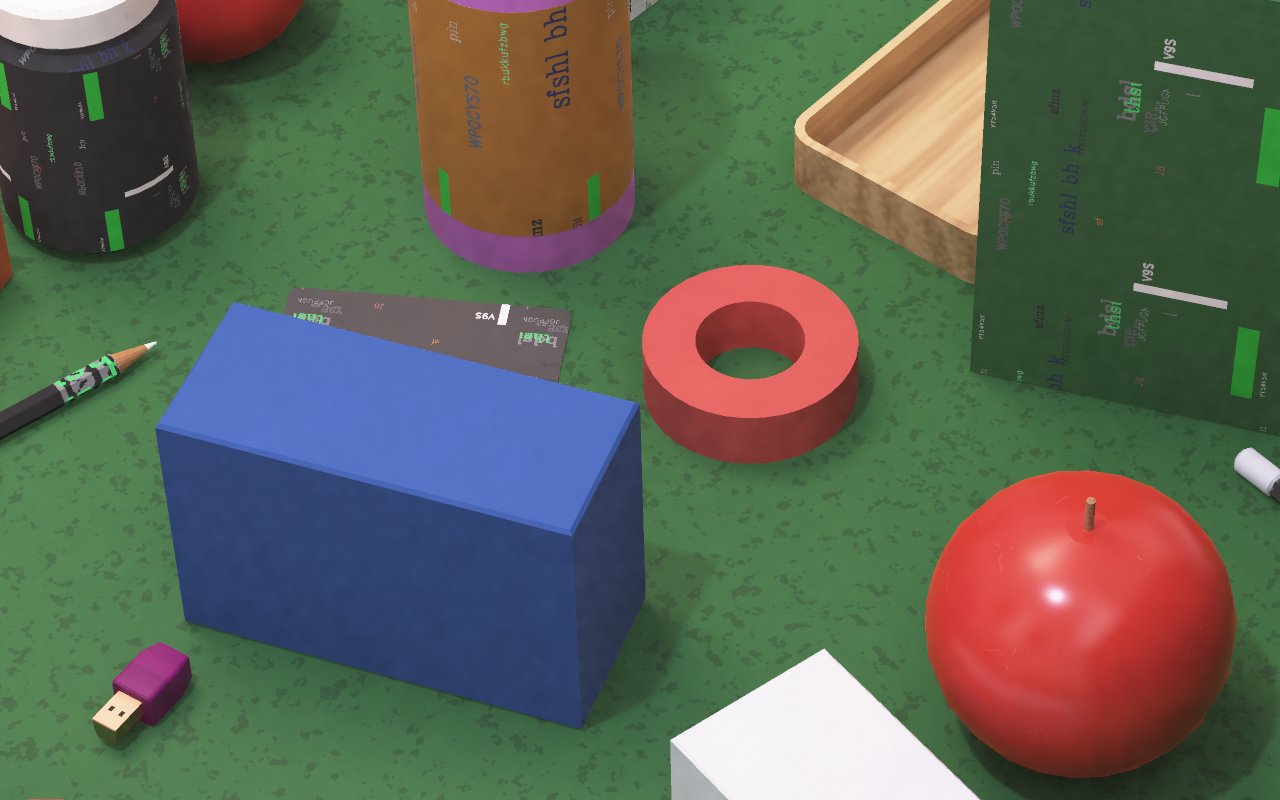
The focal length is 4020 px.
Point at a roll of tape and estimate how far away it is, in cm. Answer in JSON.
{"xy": [750, 405], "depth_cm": 114.7}
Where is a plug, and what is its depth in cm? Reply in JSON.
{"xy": [144, 691], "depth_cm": 108.6}
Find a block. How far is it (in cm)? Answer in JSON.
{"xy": [406, 512], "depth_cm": 105.0}
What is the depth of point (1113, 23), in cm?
107.1
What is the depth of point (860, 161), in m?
1.241
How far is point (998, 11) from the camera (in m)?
1.080
